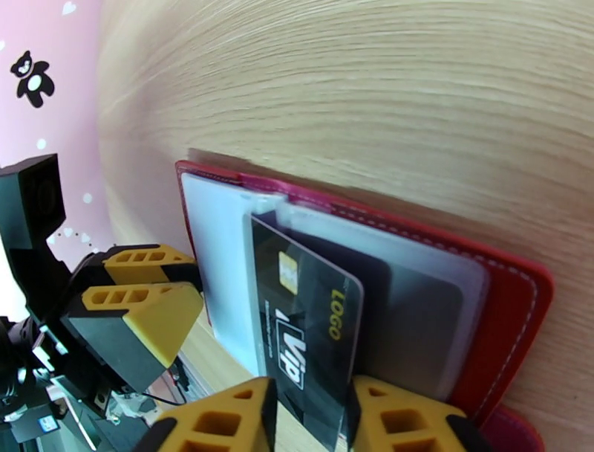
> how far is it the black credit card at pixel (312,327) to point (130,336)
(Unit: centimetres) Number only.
8.9
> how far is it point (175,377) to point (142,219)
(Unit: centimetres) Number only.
23.8
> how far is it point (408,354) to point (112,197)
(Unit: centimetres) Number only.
50.6
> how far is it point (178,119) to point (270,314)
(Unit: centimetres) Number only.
11.4
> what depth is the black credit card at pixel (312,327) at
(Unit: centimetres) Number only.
8.7
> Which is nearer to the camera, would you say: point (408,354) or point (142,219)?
point (408,354)
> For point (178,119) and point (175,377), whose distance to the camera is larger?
point (175,377)
